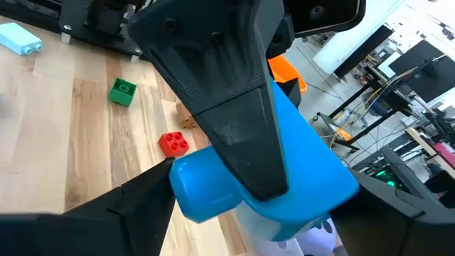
Horizontal move in the image needed to bring the red block seen at (173, 143) to the blue block seen at (18, 39): left.
The blue plastic toy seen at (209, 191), when compared with the blue block seen at (18, 39) in the photo, sits on the right.
toward the blue block seen at (18, 39), the camera-relative depth direction for the blue plastic toy: farther
With the blue plastic toy as reference, camera depth of the red block seen at (173, 143): farther.
The way the blue block seen at (18, 39) must go, vertically in the frame, to land at the blue plastic toy is down.
